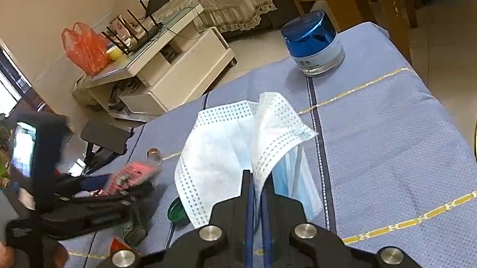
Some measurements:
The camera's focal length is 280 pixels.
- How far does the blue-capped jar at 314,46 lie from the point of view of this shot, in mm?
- 305 millimetres
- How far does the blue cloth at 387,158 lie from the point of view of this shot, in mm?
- 197 millimetres
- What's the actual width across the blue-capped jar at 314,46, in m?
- 0.060 metres
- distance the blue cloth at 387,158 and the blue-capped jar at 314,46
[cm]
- 15.7 centimetres
